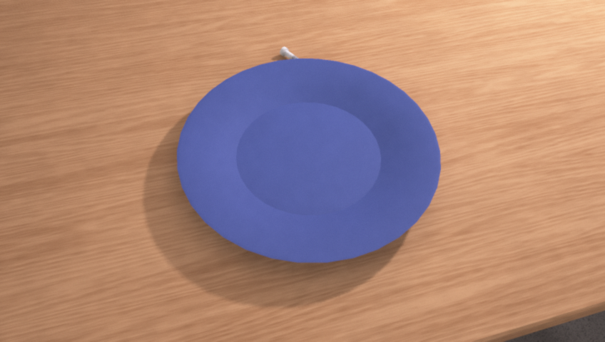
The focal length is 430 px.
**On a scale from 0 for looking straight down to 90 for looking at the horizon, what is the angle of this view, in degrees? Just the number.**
37

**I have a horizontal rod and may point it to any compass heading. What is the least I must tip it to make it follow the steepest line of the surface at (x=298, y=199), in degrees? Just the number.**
0

